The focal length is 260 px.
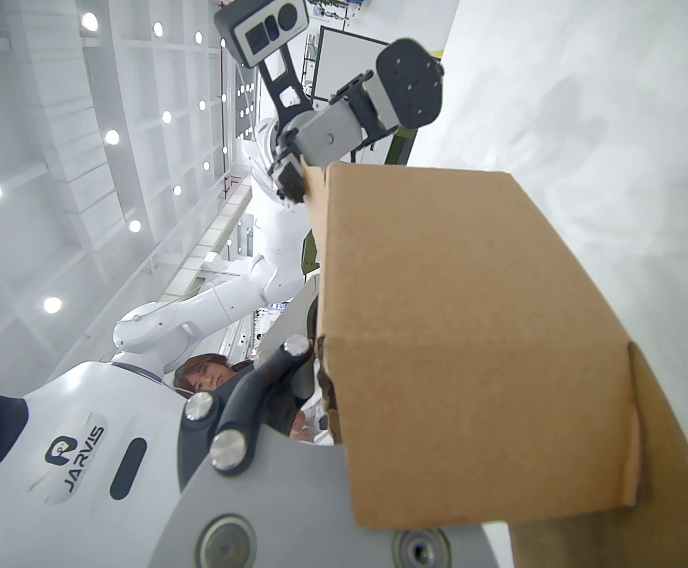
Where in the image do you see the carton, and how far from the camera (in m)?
(457, 333), 0.058 m

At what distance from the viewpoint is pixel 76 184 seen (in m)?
3.599

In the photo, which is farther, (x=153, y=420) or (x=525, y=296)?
(x=153, y=420)

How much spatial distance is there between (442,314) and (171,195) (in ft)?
21.334

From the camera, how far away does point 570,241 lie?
0.198m

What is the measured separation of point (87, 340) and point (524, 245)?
5.753 m

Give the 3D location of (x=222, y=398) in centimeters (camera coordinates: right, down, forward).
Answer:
(-3.3, 3.7, 7.1)

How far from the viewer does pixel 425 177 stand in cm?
10.1

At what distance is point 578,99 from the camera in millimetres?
195

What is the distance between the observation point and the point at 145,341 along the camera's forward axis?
0.447m

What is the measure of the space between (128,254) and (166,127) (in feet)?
8.247

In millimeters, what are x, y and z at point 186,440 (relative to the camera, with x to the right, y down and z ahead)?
(-40, 45, 63)

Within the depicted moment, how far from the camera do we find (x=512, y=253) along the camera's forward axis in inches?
2.99

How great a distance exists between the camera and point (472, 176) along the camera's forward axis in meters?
0.104

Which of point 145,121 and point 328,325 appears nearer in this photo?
point 328,325

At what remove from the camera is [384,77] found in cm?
17.7

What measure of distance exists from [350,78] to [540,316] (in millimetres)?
1564

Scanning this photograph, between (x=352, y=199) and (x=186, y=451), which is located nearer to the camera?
(x=186, y=451)
